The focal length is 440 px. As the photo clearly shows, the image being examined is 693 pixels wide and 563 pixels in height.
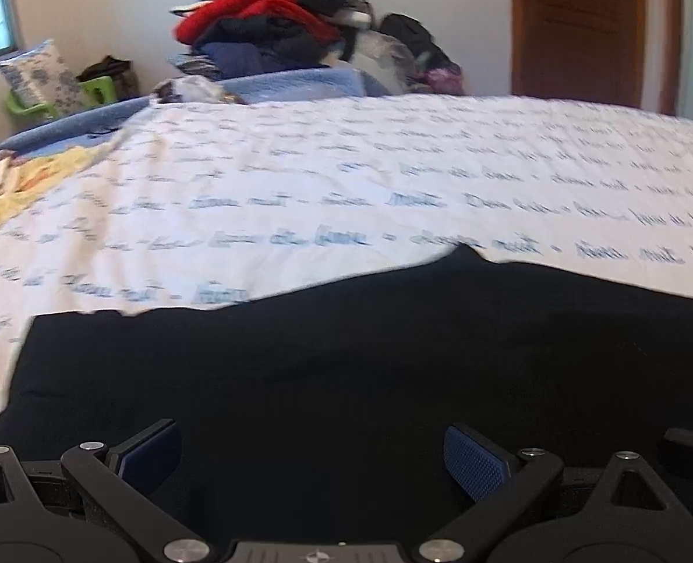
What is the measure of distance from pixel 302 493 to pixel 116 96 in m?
2.57

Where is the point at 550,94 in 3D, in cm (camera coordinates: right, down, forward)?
(118.2, -109.7, 214.8)

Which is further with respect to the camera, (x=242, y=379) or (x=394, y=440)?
(x=242, y=379)

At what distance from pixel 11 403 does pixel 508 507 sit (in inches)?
10.24

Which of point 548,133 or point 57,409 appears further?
point 548,133

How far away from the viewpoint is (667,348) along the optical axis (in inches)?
7.30

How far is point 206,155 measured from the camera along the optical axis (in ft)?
1.64

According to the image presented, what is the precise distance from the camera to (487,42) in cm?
208.0

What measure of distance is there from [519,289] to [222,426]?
0.530 feet

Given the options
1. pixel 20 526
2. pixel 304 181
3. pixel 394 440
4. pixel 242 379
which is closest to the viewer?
pixel 20 526

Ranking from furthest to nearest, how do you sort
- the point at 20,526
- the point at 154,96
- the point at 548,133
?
the point at 154,96
the point at 548,133
the point at 20,526

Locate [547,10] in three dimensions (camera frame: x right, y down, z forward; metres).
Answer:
(1.124, -1.515, 1.868)

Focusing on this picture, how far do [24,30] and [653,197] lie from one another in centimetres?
287.1

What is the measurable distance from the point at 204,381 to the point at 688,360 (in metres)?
0.27

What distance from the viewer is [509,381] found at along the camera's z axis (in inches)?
7.45

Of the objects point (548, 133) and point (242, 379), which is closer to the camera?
point (242, 379)

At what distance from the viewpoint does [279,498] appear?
0.15 metres

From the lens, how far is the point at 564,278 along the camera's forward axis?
0.723 ft

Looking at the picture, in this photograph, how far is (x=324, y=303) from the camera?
0.797 feet

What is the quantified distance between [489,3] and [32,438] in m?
2.59

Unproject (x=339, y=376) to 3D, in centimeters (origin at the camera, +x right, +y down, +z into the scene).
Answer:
(-0.3, 4.5, 20.3)

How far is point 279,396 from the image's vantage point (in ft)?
0.64

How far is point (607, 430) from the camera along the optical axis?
0.17 m
